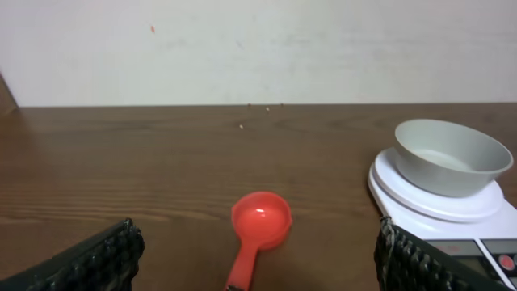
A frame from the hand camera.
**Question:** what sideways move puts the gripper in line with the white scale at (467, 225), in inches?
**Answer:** From here, 8.7 in right.

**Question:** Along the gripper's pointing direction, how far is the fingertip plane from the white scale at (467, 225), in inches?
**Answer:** 5.6 in.

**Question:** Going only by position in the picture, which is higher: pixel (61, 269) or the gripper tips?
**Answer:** In the picture, the gripper tips appear higher than pixel (61, 269).

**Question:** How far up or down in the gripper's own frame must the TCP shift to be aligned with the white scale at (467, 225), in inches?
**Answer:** Move 5.0 in down.

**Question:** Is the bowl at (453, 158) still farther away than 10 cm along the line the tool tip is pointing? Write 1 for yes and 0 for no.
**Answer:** 1

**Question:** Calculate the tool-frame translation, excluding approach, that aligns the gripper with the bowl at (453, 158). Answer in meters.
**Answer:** Shift 0.260 m right and 0.097 m down.

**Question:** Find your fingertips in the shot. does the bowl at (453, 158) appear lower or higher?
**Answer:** The bowl at (453, 158) is higher in the shot.

